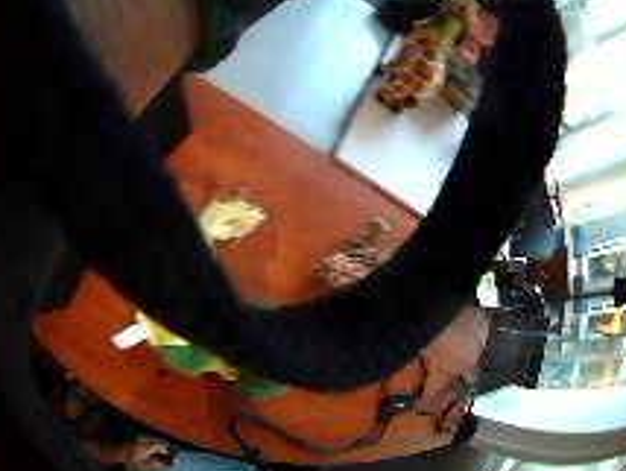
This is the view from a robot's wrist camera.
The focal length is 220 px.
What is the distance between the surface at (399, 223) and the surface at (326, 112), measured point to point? 0.311m.
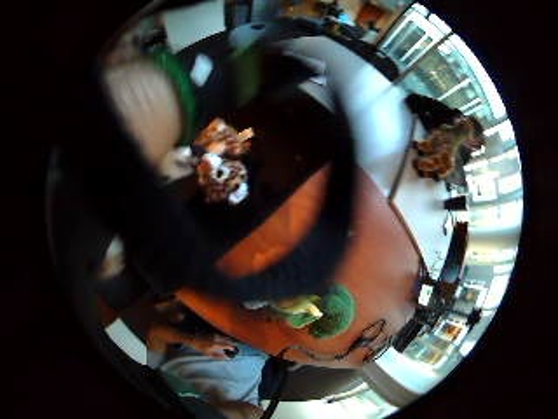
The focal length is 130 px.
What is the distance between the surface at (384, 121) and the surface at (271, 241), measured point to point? 0.635m.
